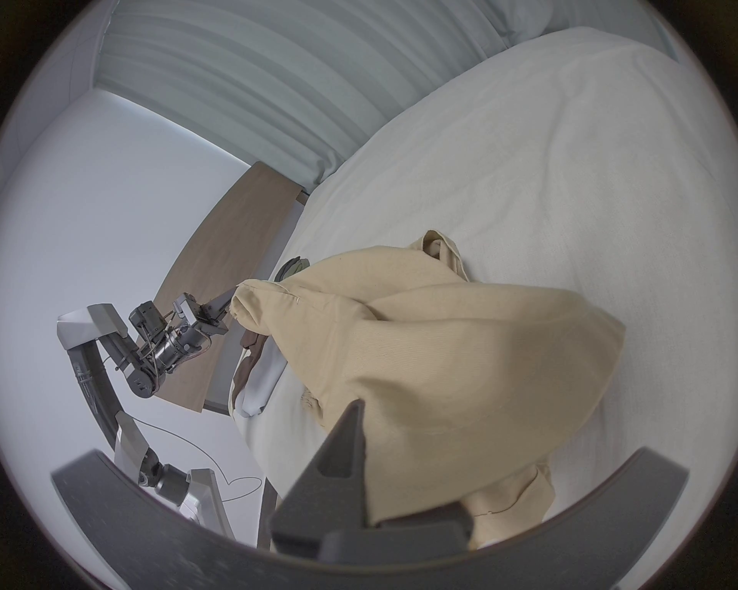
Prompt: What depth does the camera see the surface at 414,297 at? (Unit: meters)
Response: 0.144 m

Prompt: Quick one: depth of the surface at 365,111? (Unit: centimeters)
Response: 83.9 cm

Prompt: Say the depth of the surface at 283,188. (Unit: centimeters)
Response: 122.2 cm

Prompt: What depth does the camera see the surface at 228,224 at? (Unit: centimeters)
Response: 94.4 cm

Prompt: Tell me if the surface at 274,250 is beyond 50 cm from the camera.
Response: yes

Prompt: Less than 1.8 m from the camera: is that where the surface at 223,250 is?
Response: yes

